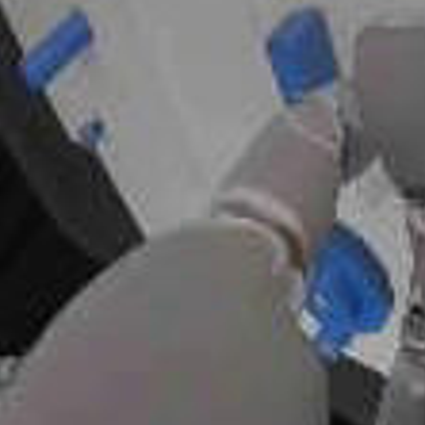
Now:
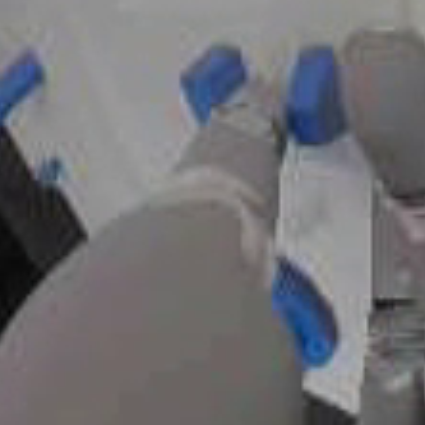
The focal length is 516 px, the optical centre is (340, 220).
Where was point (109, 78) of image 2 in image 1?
[168, 40]
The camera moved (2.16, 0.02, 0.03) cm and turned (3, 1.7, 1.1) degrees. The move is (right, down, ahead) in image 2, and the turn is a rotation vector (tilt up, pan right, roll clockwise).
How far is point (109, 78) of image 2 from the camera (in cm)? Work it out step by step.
Same point in image 1: (168, 40)
Lens distortion: too large to triangulate
Depth ≈ 22.2 cm
